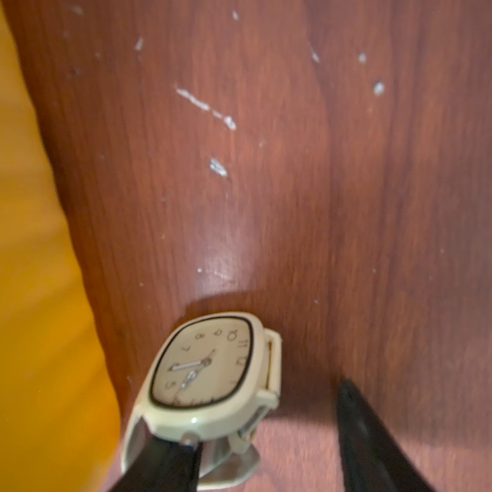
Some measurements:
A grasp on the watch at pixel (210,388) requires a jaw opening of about 3.4 centimeters.
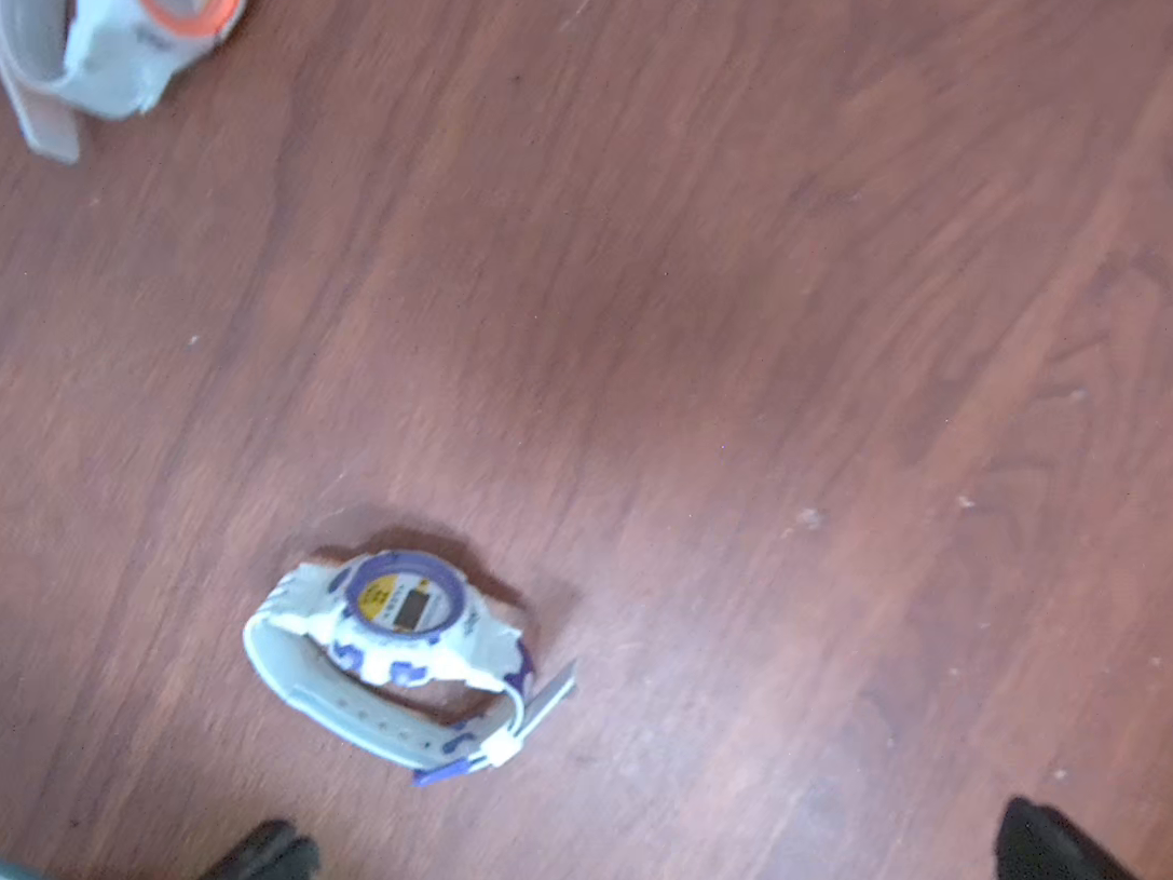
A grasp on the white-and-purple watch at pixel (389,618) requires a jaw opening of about 6.5 centimeters.
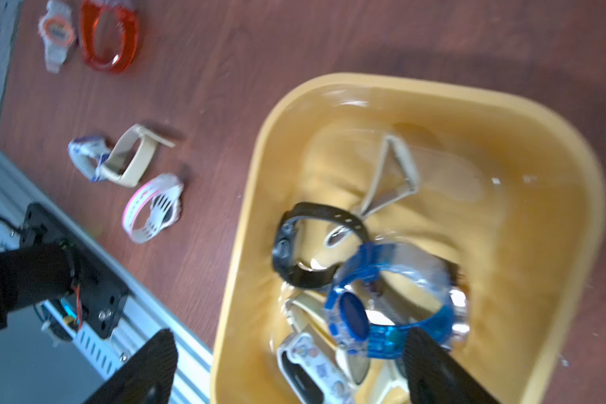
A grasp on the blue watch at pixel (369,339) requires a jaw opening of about 7.4 centimeters.
